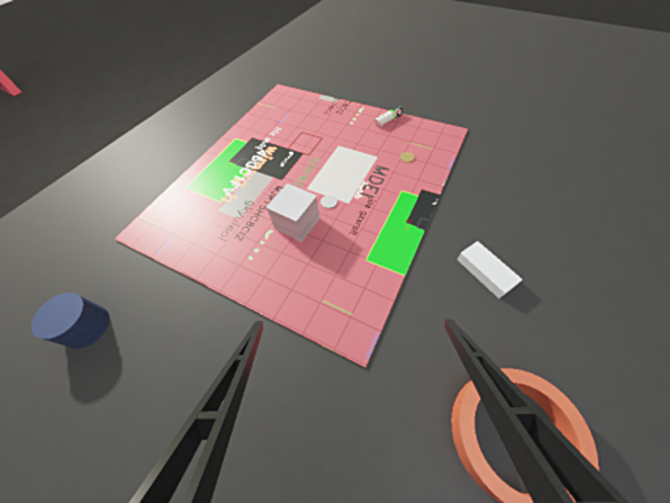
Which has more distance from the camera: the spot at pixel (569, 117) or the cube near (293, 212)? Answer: The spot at pixel (569, 117)
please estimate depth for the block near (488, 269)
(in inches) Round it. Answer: 12 in
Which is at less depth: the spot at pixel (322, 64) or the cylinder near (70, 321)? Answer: The cylinder near (70, 321)
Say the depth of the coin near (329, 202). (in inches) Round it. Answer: 15 in
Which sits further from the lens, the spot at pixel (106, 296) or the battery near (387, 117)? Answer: The battery near (387, 117)
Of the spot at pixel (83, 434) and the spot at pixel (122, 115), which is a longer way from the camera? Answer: The spot at pixel (122, 115)
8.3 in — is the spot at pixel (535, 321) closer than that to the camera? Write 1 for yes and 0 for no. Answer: 0
